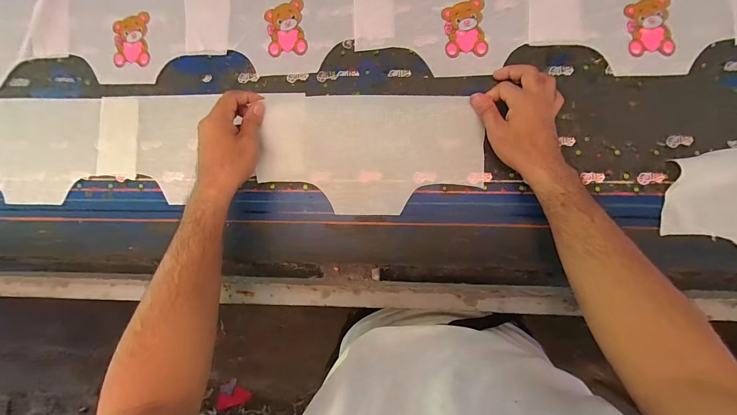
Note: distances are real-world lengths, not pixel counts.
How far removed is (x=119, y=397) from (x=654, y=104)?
2.354 feet

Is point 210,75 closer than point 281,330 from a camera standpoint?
Yes

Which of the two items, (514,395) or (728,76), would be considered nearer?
(514,395)

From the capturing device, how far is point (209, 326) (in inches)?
14.21

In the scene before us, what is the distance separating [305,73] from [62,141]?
1.330 feet

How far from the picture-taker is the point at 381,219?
46.3 centimetres

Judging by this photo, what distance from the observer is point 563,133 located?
0.456 metres

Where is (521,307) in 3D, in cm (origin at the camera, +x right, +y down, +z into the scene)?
(22.2, 14.4, 45.5)

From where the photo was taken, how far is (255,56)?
496 mm

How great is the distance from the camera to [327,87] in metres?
0.484

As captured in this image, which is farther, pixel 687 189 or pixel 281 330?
pixel 281 330

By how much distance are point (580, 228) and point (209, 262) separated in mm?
422

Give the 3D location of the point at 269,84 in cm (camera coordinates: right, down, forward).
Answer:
(-15.5, -19.3, 49.0)

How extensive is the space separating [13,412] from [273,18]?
8.084 ft

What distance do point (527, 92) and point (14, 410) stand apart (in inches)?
106.04

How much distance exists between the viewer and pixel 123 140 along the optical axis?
0.499m

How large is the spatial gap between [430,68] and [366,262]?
30.6 centimetres

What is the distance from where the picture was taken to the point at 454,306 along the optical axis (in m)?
0.464

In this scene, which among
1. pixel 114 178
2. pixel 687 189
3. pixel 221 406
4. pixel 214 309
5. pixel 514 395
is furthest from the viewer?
pixel 221 406

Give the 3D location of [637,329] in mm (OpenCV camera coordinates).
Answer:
(257, 117, 299)

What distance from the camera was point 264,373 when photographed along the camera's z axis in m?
1.648

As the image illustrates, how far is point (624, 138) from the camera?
0.445 meters

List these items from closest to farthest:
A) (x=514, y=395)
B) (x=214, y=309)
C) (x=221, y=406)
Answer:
(x=514, y=395), (x=214, y=309), (x=221, y=406)
